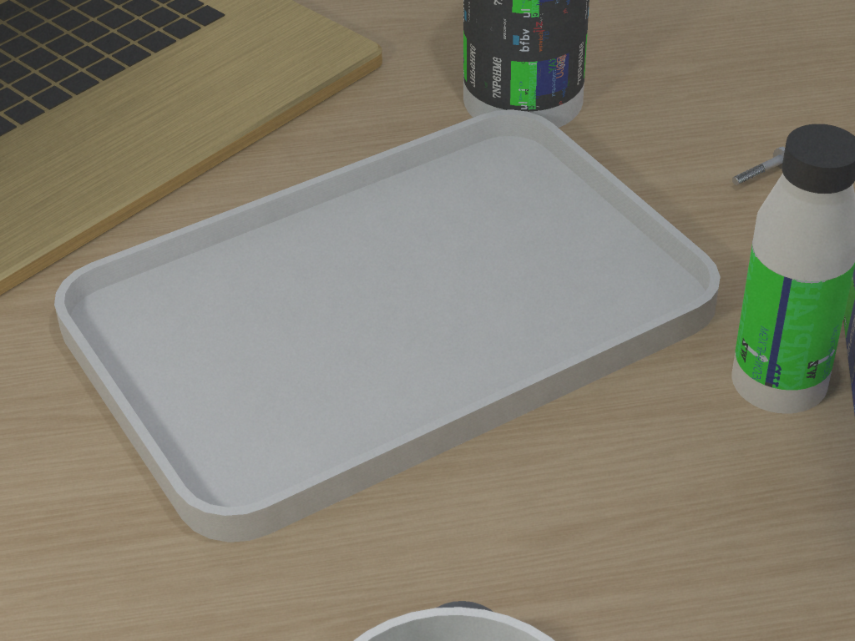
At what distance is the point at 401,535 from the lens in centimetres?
66.7

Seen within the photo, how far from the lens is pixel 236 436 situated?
27.79 inches

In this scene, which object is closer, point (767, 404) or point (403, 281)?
point (767, 404)

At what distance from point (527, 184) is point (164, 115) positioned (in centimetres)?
20.4

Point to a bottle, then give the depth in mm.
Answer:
(799, 275), 660 mm

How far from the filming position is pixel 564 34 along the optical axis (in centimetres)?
83.9

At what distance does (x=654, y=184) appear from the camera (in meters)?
0.84

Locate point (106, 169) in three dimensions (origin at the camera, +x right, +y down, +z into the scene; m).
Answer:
(-0.170, -0.080, 0.838)

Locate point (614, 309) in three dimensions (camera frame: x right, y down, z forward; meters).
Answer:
(0.090, -0.005, 0.764)

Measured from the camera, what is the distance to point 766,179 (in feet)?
2.76

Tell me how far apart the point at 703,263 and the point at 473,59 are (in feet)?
0.60

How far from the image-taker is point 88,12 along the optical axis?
951 millimetres

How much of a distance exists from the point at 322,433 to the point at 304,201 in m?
0.16

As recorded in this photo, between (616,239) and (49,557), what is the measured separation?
32.2 cm

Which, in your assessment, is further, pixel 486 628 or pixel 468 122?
pixel 468 122

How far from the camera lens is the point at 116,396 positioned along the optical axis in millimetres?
706

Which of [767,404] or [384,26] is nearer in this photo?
[767,404]

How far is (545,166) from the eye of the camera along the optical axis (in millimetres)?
848
